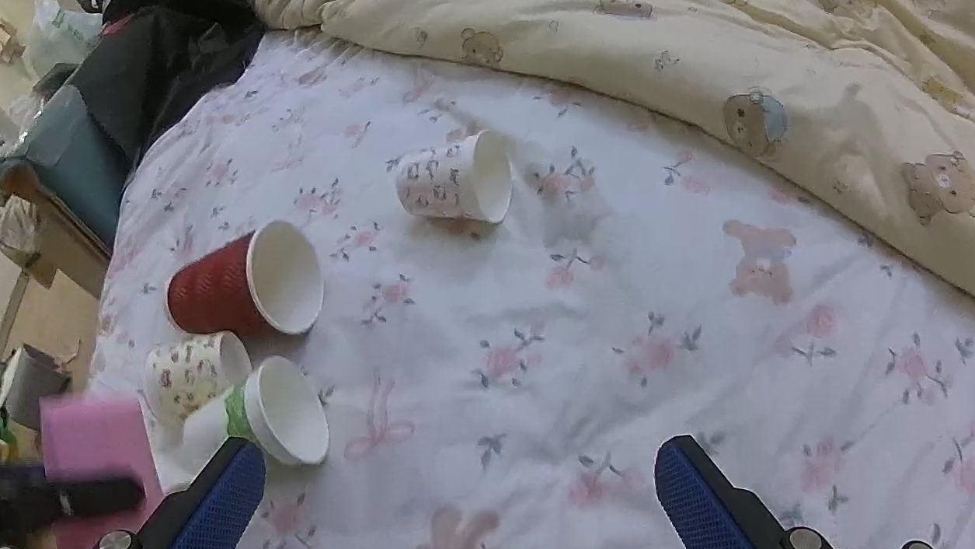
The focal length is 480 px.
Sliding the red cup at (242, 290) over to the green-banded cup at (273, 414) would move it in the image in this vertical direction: down.
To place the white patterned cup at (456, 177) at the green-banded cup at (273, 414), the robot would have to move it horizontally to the left in the image.
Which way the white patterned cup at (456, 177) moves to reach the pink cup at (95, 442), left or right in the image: left.
